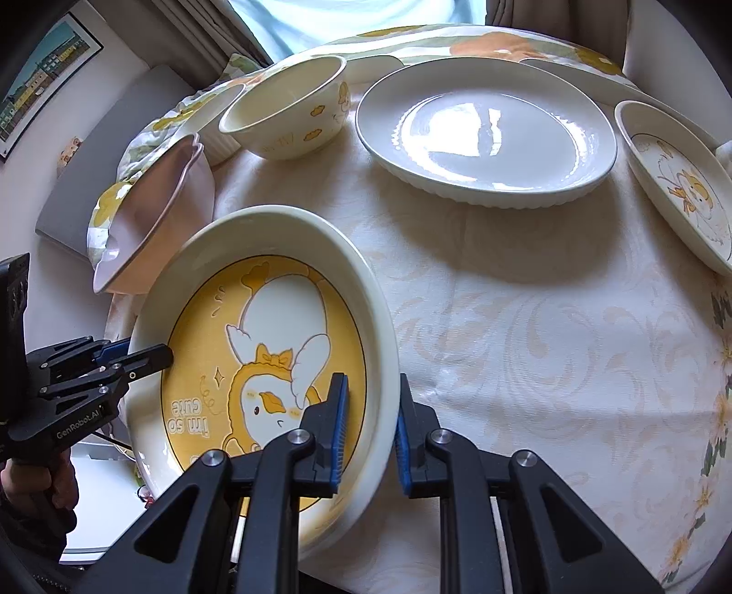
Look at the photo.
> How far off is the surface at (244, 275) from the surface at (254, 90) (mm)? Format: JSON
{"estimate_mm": 179}
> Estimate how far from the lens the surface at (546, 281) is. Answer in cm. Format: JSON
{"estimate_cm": 11.2}
